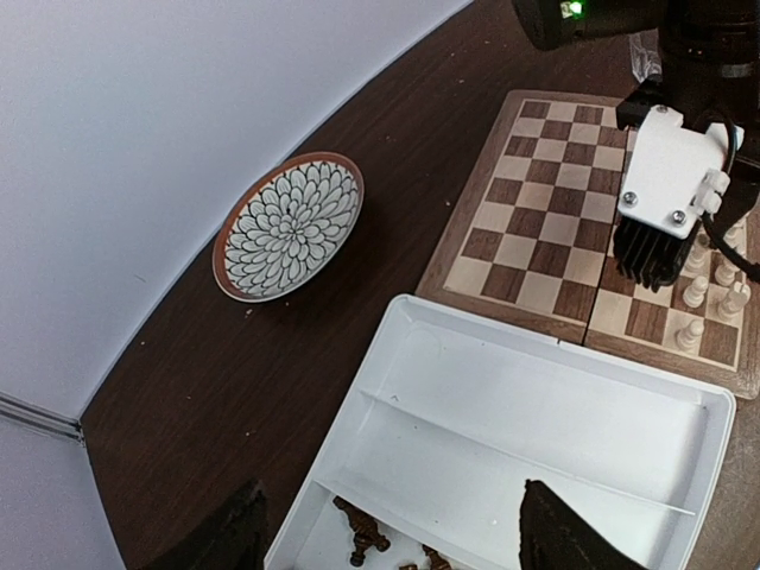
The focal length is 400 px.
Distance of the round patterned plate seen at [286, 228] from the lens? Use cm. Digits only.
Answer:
46.5
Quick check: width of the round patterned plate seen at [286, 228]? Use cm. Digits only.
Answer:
20.5
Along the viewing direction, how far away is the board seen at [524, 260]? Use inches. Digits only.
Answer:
12.2
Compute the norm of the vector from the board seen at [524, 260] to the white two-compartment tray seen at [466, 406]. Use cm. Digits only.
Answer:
12.5
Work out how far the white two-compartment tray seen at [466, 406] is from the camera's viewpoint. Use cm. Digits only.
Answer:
29.6
